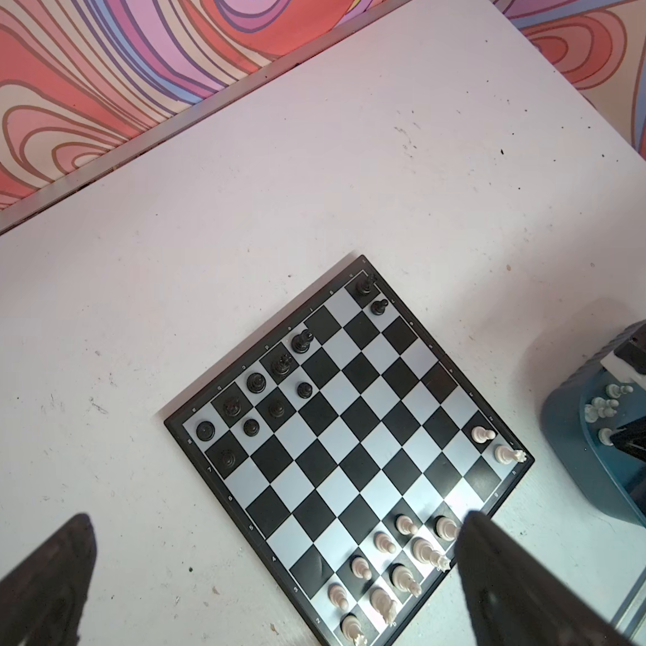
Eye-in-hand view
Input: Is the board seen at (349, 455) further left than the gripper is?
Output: nope
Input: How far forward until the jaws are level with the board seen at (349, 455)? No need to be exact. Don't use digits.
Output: twenty-two centimetres
